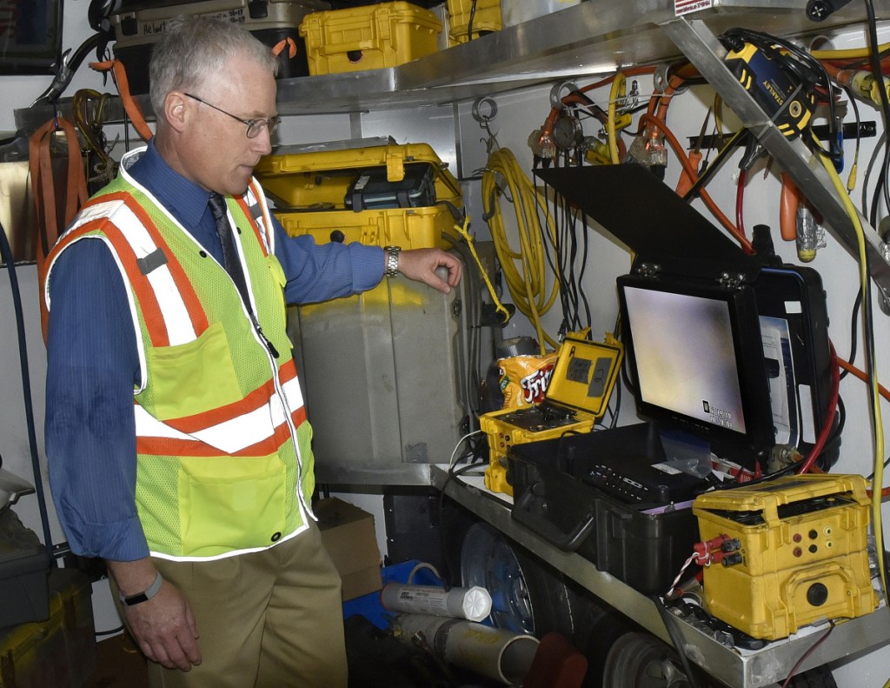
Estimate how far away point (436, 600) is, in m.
2.81
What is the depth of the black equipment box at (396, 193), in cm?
254.5
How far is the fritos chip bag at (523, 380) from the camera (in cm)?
236.9
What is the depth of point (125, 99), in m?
2.40
